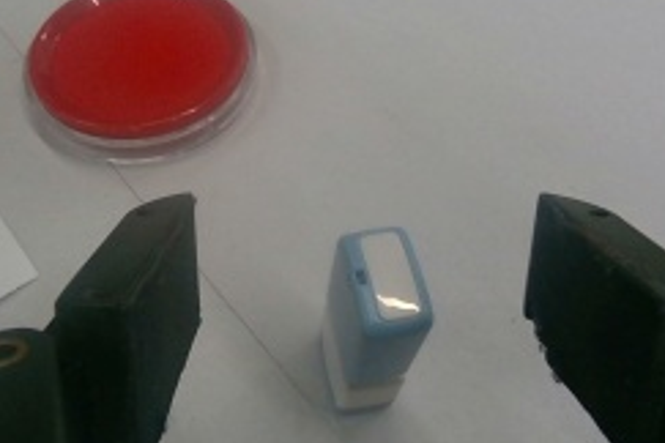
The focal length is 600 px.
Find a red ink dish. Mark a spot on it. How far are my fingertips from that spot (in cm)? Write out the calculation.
Where the fingertips would meet: at (357, 239), depth ≈ 11.2 cm
Red ink dish: at (140, 47), depth ≈ 20.9 cm
Forward = object depth − fingertip depth = 20.9 − 11.2 = 9.7 cm
Right of the fingertips ≈ -6.9 cm
Down from the fingertips ≈ -6.2 cm
Total distance = √(forward² + right² + down²) = √(9.7² + (-6.9)² + (-6.2)²) = 13.4 cm
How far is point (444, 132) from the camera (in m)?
0.208
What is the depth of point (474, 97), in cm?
21.7
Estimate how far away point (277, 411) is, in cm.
15.8
